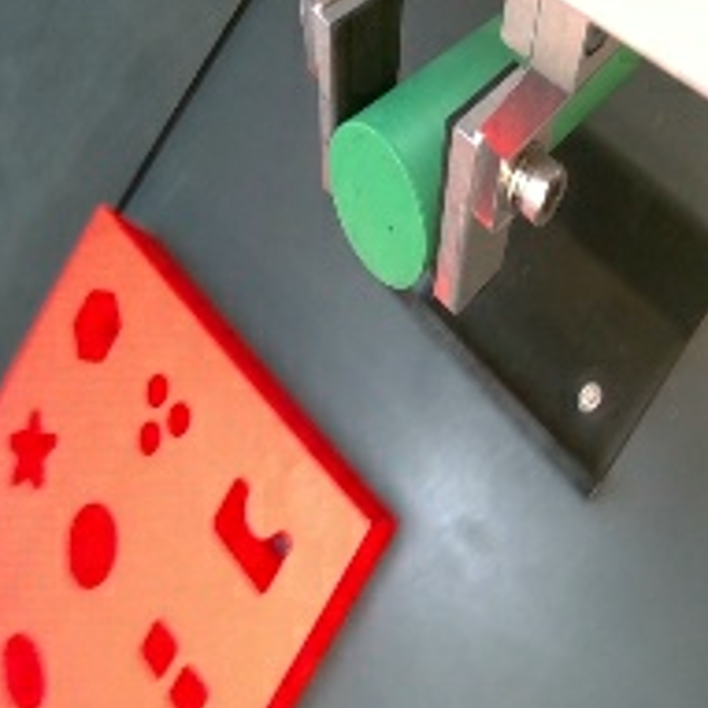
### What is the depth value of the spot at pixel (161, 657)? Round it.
approximately 31 centimetres

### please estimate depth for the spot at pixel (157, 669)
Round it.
approximately 31 centimetres

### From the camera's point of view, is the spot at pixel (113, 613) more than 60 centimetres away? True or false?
false

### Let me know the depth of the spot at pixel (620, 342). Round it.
approximately 28 centimetres

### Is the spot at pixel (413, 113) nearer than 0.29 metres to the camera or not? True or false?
true

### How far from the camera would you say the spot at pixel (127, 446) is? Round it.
approximately 33 centimetres

